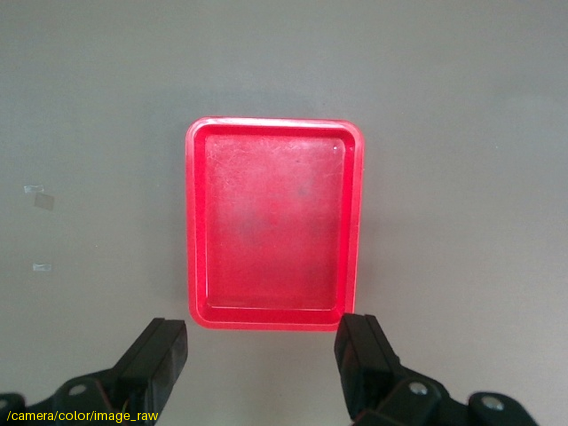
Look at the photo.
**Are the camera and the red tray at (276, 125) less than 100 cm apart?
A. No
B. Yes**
B

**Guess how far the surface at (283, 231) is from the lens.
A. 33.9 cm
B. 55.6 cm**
B

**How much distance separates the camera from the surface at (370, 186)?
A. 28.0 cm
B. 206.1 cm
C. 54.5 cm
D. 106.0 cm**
C

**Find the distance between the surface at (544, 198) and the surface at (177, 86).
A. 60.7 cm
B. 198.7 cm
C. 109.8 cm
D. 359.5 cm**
A

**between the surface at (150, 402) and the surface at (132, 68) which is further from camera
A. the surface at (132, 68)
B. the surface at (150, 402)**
A

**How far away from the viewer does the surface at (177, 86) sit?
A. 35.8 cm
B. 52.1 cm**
B

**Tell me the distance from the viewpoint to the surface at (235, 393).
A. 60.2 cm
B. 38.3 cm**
A

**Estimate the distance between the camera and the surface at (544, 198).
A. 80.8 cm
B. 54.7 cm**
B

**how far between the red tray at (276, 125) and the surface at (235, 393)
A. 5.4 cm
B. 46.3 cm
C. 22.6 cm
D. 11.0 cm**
B

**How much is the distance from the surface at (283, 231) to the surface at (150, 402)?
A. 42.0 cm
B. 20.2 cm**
A

